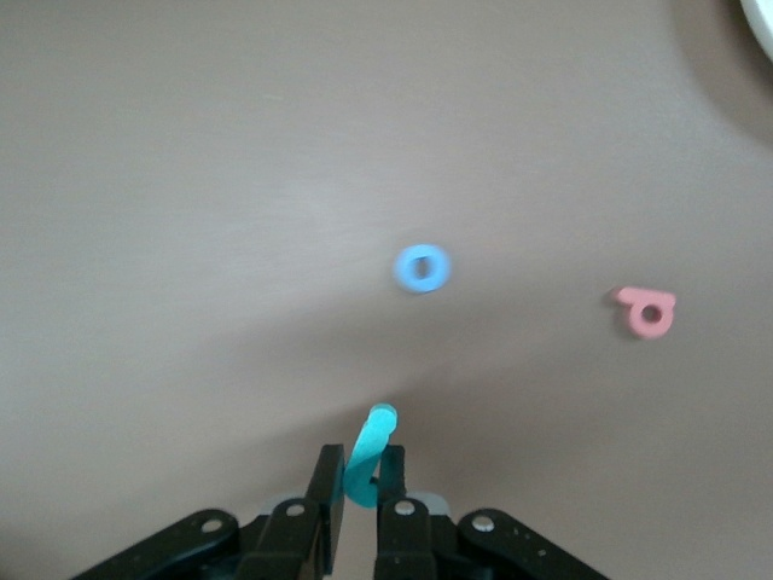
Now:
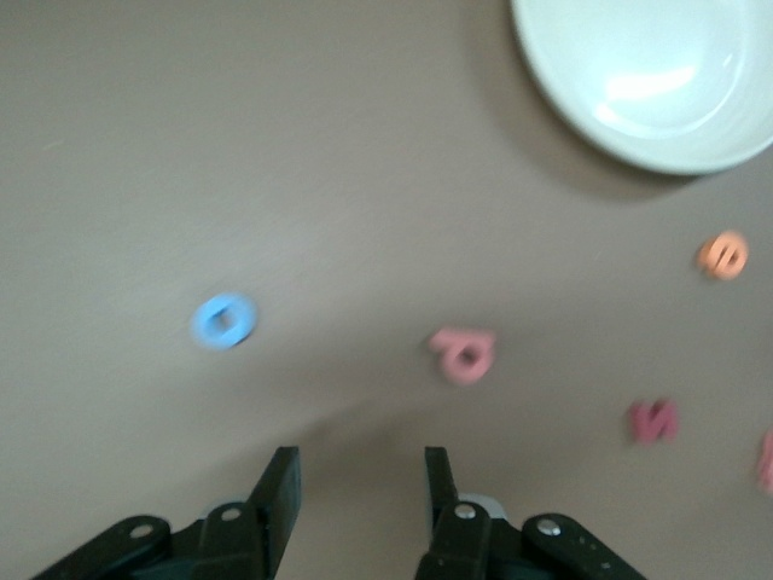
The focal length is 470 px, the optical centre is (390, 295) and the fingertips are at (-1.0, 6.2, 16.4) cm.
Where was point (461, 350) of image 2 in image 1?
[642, 309]
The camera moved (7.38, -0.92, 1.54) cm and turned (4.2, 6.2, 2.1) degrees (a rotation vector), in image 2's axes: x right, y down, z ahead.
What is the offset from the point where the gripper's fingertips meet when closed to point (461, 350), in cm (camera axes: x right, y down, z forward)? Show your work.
Same point in image 1: (642, 309)
Lens distortion: small
With the camera's turn undone = (642, 309) rotated by (-4.2, -6.2, -2.1) degrees = (582, 334)
Disparity in x = 582 - 461 = 121 px
Pixels from centre = 582 - 390 = 192 px
Depth = (focal length · move right - pixels from centre · move ahead) / disparity = (470 · 7.38 - 192 · 1.54) / 121 = (3468.6 - 295.68) / 121 = 3172.92 / 121 = 26.2 cm
Right of the camera = (x - centre x) · depth / focal length = (461 - 390) · 26.2 / 470 = 4.0 cm
Down from the camera = (y - centre y) · depth / focal length = (350 - 295) · 26.2 / 470 = 3.1 cm
Offset = (right, down, depth) - fingertips = (4.0, 3.1, 26.2) - (-1.0, 6.2, 16.4) = (5.0, -3.1, 9.8) cm
Between the fingers? no
